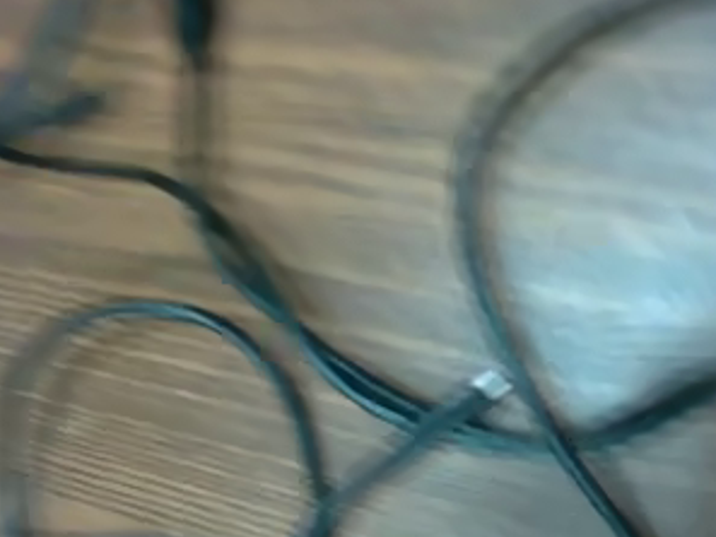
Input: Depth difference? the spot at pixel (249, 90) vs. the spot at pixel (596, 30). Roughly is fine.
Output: 5 centimeters.
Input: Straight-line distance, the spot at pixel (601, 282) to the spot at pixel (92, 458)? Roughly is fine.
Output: 19 centimeters.
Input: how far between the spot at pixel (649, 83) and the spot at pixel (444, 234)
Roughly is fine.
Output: 7 centimeters.
